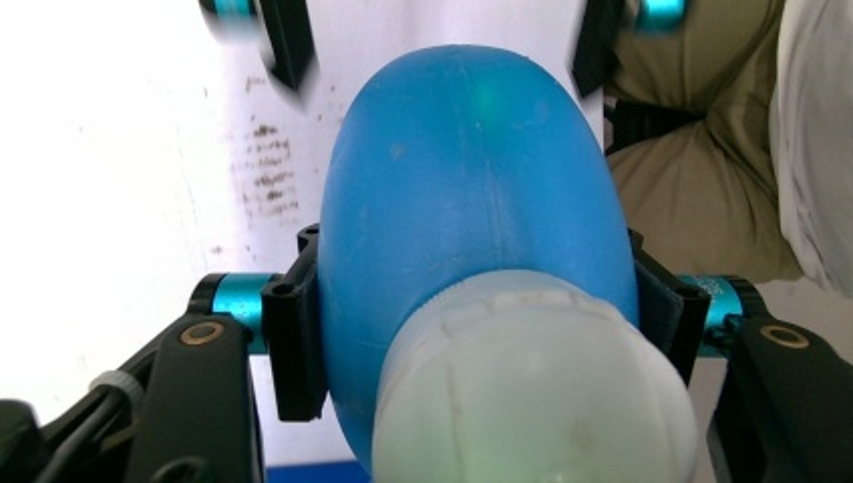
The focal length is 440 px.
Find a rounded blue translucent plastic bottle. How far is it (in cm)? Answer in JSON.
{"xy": [471, 192], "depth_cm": 7.8}
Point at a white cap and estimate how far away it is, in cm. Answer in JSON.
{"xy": [532, 393], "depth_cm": 5.1}
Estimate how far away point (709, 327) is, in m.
0.081
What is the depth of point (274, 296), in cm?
8.0
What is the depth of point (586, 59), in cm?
14.5
